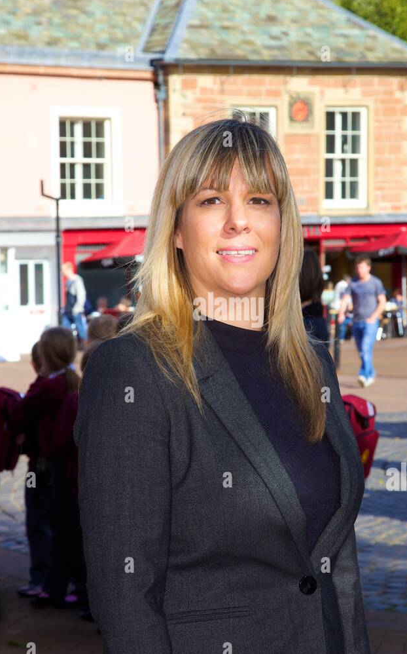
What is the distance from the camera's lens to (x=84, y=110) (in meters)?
26.0

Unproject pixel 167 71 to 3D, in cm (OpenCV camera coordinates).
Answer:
(-85, -606, 2652)

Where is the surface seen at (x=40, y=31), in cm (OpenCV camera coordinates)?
(-381, -693, 2623)

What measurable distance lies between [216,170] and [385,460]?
9.11 metres

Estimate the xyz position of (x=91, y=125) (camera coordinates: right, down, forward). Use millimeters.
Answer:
(-2652, -4756, 26377)

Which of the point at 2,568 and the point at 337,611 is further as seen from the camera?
the point at 2,568

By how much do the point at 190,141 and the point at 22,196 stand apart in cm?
2355

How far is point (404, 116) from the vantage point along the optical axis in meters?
28.5

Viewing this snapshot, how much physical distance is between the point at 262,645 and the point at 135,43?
85.9 ft

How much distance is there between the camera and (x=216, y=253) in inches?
89.4

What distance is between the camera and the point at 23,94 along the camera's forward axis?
83.3ft

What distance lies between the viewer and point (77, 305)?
2356 cm

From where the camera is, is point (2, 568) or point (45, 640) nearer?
point (45, 640)

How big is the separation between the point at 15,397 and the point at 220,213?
4673 mm

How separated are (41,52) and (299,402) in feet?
79.9

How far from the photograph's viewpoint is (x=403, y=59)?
28136mm

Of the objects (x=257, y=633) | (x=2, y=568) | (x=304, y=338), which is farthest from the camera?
(x=2, y=568)

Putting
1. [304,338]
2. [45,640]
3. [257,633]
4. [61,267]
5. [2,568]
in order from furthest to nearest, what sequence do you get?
[61,267]
[2,568]
[45,640]
[304,338]
[257,633]

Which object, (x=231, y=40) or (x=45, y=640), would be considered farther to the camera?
(x=231, y=40)

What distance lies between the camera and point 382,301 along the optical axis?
17183 mm

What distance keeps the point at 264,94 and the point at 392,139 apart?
12.1 ft

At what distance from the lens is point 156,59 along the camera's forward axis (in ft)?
86.5

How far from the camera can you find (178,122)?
87.4 feet
